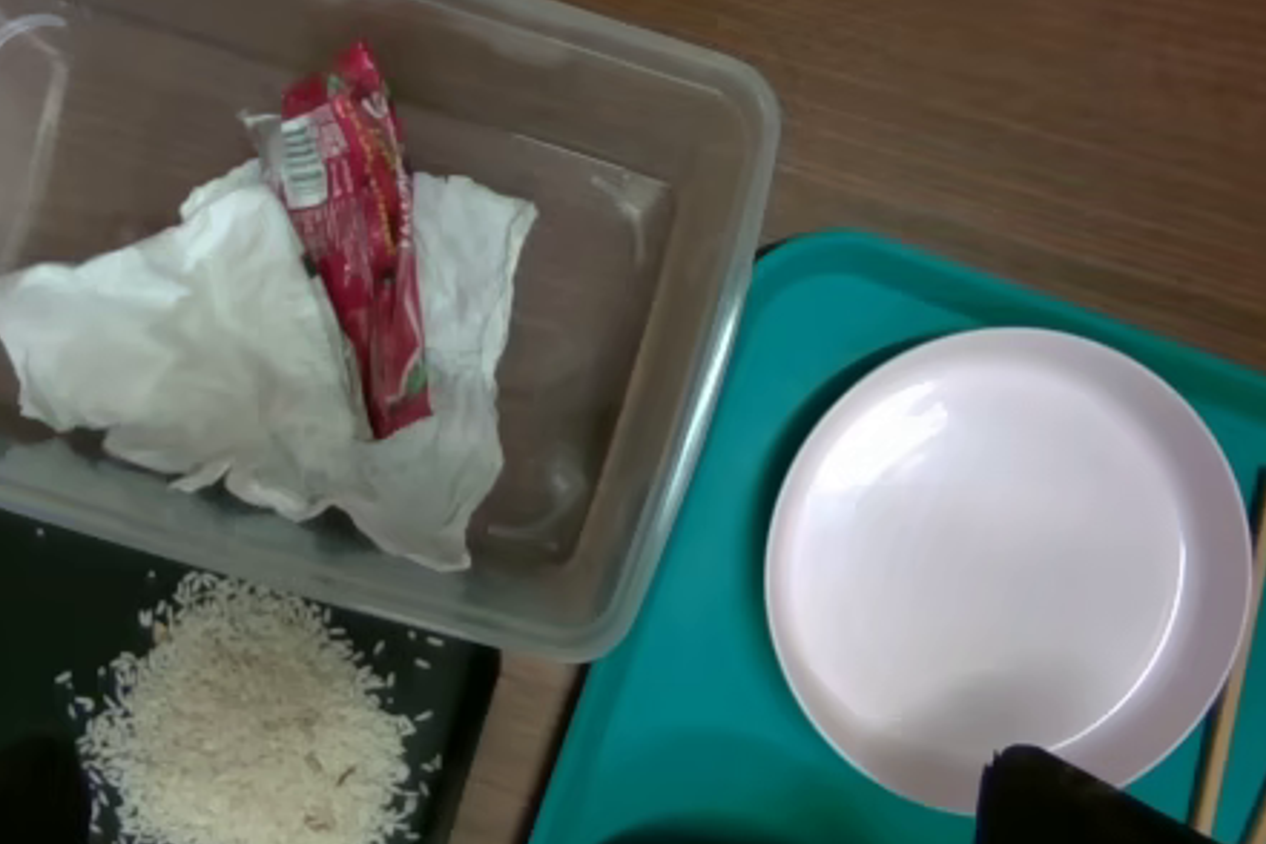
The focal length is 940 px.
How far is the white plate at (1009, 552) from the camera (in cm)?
36.8
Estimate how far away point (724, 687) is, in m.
0.374
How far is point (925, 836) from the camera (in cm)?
37.7
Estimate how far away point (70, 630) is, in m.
0.368
